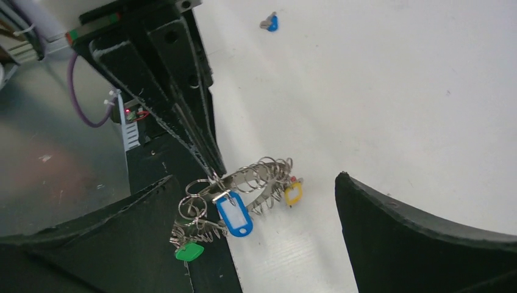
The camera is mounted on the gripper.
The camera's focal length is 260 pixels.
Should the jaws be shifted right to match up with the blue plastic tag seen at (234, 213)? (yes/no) no
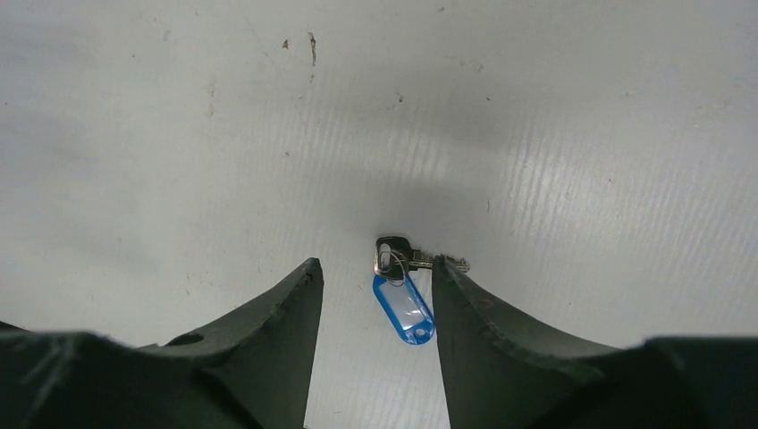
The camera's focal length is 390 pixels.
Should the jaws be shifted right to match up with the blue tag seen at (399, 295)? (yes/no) yes
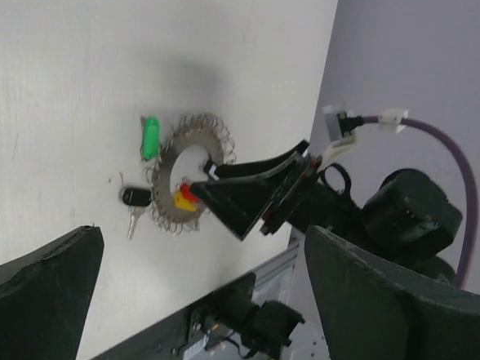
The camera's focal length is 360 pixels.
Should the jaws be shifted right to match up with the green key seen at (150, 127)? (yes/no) no
